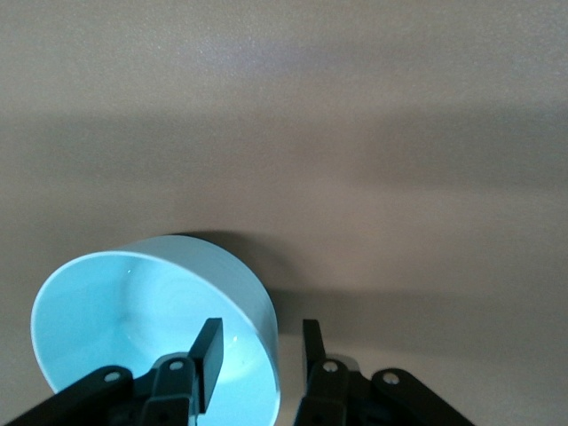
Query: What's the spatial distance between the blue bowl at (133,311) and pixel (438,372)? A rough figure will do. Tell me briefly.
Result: Taking depth into account, the blue bowl at (133,311) and pixel (438,372) are 7 in apart.
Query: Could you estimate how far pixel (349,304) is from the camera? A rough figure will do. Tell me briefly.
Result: Pixel (349,304) has a depth from the camera of 7 in.
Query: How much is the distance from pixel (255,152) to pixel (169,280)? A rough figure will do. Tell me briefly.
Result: Taking depth into account, pixel (255,152) and pixel (169,280) are 3 in apart.
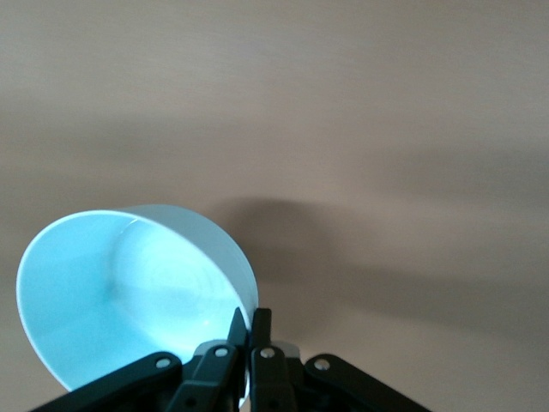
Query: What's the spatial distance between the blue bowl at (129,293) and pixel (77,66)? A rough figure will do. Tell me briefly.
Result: Taking depth into account, the blue bowl at (129,293) and pixel (77,66) are 7 in apart.
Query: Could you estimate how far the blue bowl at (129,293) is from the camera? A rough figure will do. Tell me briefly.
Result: The blue bowl at (129,293) has a depth from the camera of 7 in.
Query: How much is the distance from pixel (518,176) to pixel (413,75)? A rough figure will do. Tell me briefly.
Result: Taking depth into account, pixel (518,176) and pixel (413,75) are 3 in apart.
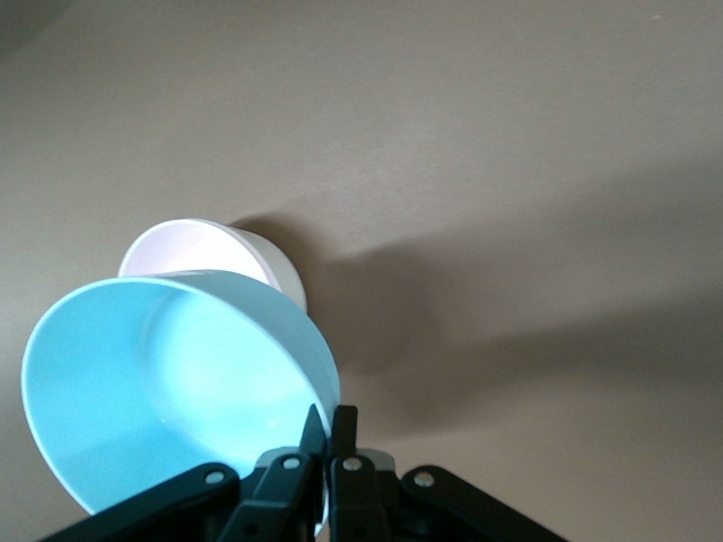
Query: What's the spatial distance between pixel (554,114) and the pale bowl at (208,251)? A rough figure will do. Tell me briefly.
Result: Taking depth into account, pixel (554,114) and the pale bowl at (208,251) are 8 in apart.
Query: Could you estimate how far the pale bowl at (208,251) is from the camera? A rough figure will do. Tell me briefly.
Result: The pale bowl at (208,251) has a depth from the camera of 11 in.
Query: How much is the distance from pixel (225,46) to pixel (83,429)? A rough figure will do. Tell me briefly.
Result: Taking depth into account, pixel (225,46) and pixel (83,429) are 9 in apart.
